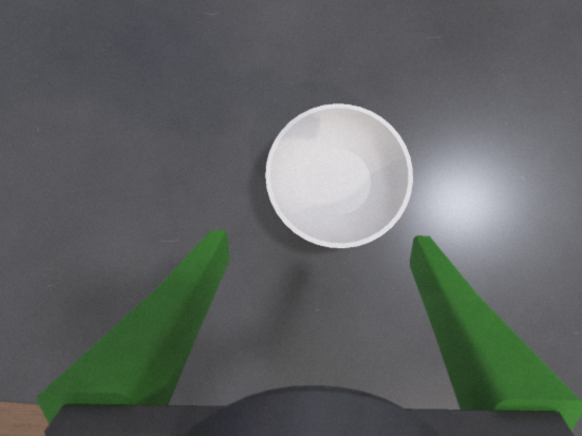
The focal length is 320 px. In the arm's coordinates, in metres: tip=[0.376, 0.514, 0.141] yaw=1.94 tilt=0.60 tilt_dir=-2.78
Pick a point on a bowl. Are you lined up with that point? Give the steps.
Bowl: at (339, 175)
Where the gripper would land if it went straight down: (319, 245)
Error right in the picture: about 0.014 m
Error up in the picture: about 0.053 m
Picture right, in the arm's axes = (cos(yaw), sin(yaw)) = (cos(1.94), sin(1.94)) = (-0.361, 0.933)
Picture up, in the arm's axes = (-sin(yaw), cos(yaw)) = (-0.933, -0.361)
Move = error right * picture right + error up * picture up = 0.014 * (-0.361, 0.933) + 0.053 * (-0.933, -0.361) = (-0.055, -0.006) m
Goal = tip + move = (0.376, 0.514) + (-0.055, -0.006) = (0.321, 0.508) m
Length of the move = sqrt((-0.055)^2 + (-0.006)^2) = 0.055 m
Lined up (within 0.02 m)? 0.055 >= 0.02, so no
